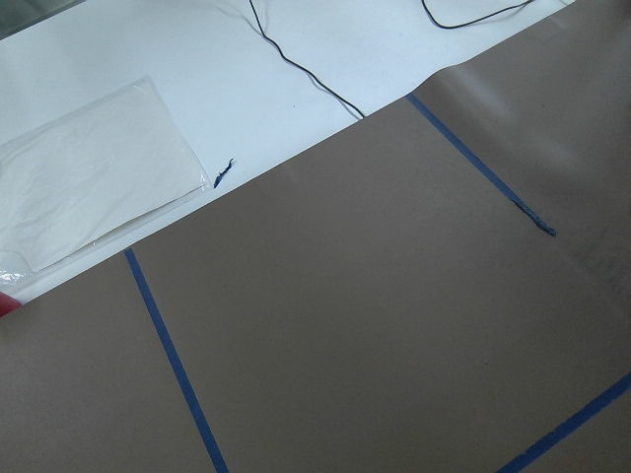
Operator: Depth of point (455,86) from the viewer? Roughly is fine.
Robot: Along the camera's viewing axis, point (455,86) is 60 centimeters out.
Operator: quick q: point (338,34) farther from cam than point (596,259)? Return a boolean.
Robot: true
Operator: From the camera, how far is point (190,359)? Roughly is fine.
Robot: Along the camera's viewing axis, point (190,359) is 47 centimeters out.
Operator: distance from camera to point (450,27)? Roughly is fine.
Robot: From the lens, point (450,27) is about 80 centimeters away.
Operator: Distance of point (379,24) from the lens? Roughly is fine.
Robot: The camera is separated from point (379,24) by 83 centimeters.
